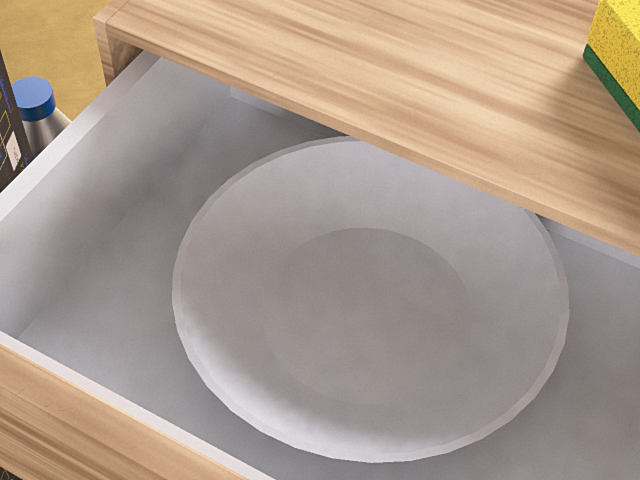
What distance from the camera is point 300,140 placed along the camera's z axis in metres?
0.436

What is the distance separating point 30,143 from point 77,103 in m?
1.410

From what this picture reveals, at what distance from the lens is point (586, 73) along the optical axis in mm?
351

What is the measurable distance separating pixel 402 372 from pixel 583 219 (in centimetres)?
9.1

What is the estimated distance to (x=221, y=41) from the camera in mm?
357

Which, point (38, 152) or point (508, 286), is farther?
point (38, 152)

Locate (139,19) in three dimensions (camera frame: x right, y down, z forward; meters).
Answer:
(-0.066, -0.080, 0.364)

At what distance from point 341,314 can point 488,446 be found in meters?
0.072

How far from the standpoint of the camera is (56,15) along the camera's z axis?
7.259 ft

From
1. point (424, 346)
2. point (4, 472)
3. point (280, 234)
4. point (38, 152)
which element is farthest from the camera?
point (38, 152)

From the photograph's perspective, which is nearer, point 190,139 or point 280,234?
point 280,234

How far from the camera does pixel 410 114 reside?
0.337m

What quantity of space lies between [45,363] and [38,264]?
7.3 cm

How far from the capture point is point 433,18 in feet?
1.205

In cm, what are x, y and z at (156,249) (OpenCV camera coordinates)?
(-6.5, 0.4, 39.8)

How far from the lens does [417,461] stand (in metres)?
0.345

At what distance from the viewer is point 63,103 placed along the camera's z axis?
2047 millimetres

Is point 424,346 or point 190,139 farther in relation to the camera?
point 190,139

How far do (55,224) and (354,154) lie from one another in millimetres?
120

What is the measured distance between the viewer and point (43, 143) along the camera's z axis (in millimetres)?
686

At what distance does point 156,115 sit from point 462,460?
17.7 cm

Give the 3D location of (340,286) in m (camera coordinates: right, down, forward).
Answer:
(0.008, 0.018, 0.384)

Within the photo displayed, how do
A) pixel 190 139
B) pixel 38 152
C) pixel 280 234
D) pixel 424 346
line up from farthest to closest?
pixel 38 152
pixel 190 139
pixel 280 234
pixel 424 346
